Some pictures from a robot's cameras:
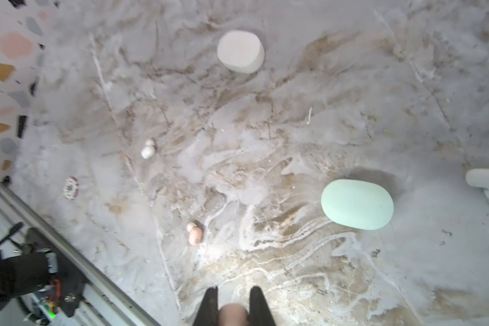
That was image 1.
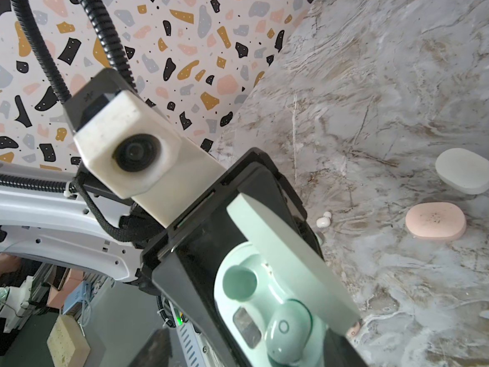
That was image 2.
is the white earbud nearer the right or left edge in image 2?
right
